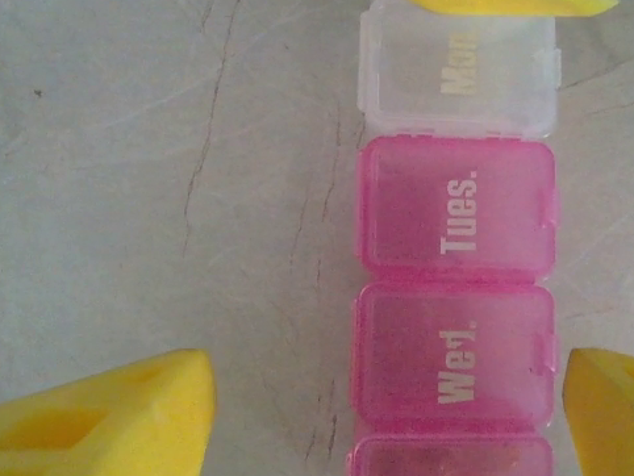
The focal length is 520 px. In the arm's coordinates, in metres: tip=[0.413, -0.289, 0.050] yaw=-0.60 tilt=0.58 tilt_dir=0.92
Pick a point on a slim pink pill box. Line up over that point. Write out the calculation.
Slim pink pill box: pixel (386, 466)
Where the gripper would land: (389, 369)
Gap right in the image ~ -0.001 m
Gap up in the image ~ -0.018 m
Image right, in the arm's axes = (cos(yaw), sin(yaw)) = (cos(-0.60), sin(-0.60)) = (0.825, -0.565)
Image up, in the arm's axes = (-sin(yaw), cos(yaw)) = (0.565, 0.825)
Move = gap right * image right + gap up * image up = -0.001 * (0.825, -0.565) + (-0.018) * (0.565, 0.825) = (-0.011, -0.014) m
Goal = tip + move = (0.413, -0.289) + (-0.011, -0.014) = (0.402, -0.303) m
Length of the move = sqrt((-0.011)**2 + (-0.014)**2) = 0.018 m
Lined up before the move (within 0.02 m)? 0.018 < 0.02, so yes
